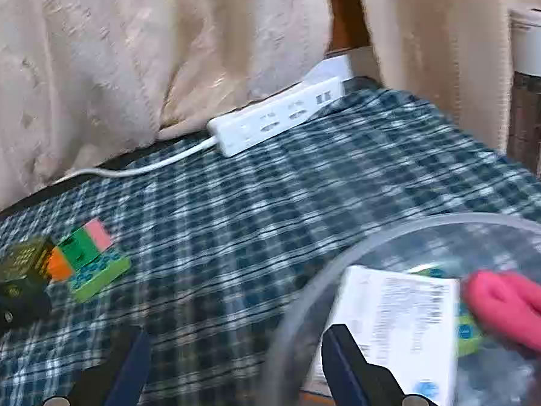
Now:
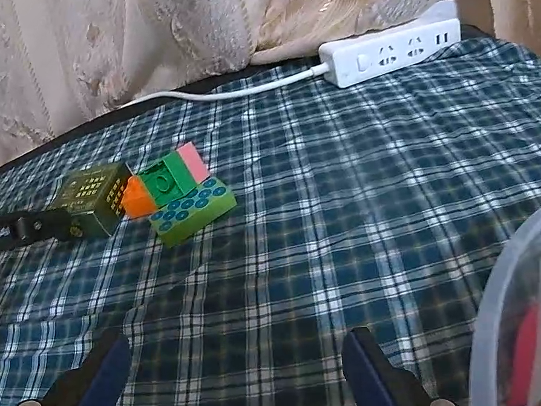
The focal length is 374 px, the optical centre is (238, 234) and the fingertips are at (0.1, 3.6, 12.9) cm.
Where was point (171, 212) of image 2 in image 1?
[81, 275]
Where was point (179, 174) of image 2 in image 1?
[87, 244]
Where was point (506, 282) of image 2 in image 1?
[302, 312]
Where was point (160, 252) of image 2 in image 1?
[74, 306]
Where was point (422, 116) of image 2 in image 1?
[290, 175]
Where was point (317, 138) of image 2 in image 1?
[200, 205]
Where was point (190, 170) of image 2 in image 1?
[95, 241]
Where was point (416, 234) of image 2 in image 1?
[258, 279]
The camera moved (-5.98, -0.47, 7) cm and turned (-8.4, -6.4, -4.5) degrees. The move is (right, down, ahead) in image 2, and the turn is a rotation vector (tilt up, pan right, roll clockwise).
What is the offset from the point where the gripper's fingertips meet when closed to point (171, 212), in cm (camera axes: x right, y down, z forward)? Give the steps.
In image 1: (81, 275)
Lens distortion: too large to triangulate
Estimated depth ≈ 26.6 cm
Right of the camera = (x - centre x) · depth / focal length = (171 - 238) · 26.6 / 374 = -4.8 cm
Down from the camera = (y - centre y) · depth / focal length = (212 - 234) · 26.6 / 374 = -1.6 cm
Offset = (right, down, depth) - fingertips = (-4.8, -1.6, 26.6) - (0.1, 3.6, 12.9) = (-4.9, -5.2, 13.7) cm
Is that point where the fingertips would close? no
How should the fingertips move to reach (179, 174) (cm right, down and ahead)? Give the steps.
In image 1: (87, 244)
Lens distortion: too large to triangulate
Estimated depth ≈ 26.5 cm
Right of the camera = (x - centre x) · depth / focal length = (179 - 238) · 26.5 / 374 = -4.2 cm
Down from the camera = (y - centre y) · depth / focal length = (174 - 234) · 26.5 / 374 = -4.3 cm
Offset = (right, down, depth) - fingertips = (-4.2, -4.3, 26.5) - (0.1, 3.6, 12.9) = (-4.3, -7.9, 13.6) cm
Is that point where the fingertips would close? no
